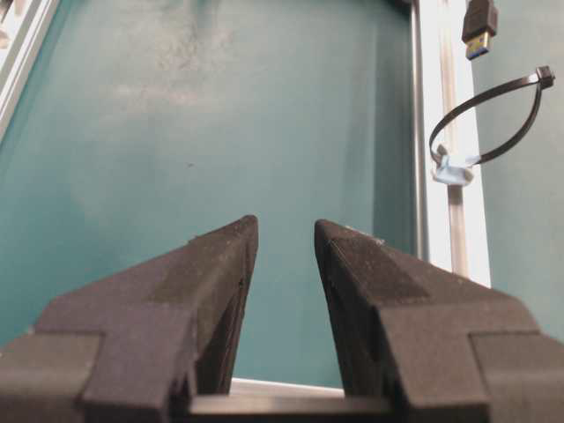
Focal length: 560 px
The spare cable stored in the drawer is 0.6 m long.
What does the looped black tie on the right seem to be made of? It seems to be made of plastic.
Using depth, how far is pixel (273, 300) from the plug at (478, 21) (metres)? I'd say 0.167m.
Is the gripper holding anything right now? No, there is nothing between the gripper's fingers.
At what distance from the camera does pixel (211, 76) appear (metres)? Estimated at 0.359m.
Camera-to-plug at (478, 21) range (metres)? Estimated at 0.259m.
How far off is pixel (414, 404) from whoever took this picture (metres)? 0.062m from the camera.
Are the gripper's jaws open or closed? The gripper is open, with a gap between its two fingers.
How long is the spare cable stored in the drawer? The spare cable in the drawer is 0.6 m long.
